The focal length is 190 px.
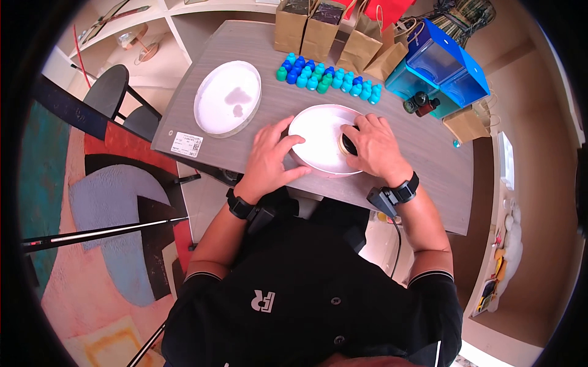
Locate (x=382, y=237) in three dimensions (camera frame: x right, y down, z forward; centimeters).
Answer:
(50.4, 30.2, 110.4)

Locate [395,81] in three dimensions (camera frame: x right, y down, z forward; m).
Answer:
(0.265, -0.315, 0.433)

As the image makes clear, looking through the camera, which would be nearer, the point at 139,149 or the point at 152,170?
the point at 139,149

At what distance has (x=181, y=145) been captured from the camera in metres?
0.37

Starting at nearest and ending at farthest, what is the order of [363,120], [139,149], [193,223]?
[363,120] → [139,149] → [193,223]

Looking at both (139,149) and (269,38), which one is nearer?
(269,38)

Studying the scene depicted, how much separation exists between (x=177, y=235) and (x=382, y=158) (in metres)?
0.95

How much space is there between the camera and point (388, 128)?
33.4 cm

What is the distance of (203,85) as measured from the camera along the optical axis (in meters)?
0.36

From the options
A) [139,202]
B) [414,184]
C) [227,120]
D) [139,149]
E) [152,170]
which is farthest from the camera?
[152,170]

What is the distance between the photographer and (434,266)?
26.8cm

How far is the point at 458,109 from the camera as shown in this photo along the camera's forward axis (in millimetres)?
400

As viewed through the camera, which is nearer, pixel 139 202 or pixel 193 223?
pixel 139 202

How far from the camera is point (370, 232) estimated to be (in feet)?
3.66

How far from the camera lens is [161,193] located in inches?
27.43

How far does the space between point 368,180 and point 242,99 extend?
355mm

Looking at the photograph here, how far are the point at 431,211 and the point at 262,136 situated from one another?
363mm

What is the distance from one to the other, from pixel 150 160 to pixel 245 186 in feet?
2.25

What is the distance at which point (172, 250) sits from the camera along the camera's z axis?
2.301 ft

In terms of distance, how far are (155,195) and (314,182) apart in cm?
72.0

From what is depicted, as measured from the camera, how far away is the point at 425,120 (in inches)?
18.86

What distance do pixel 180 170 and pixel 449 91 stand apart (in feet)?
4.28

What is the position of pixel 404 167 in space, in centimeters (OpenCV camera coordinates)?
(18.4, -4.2, 30.7)
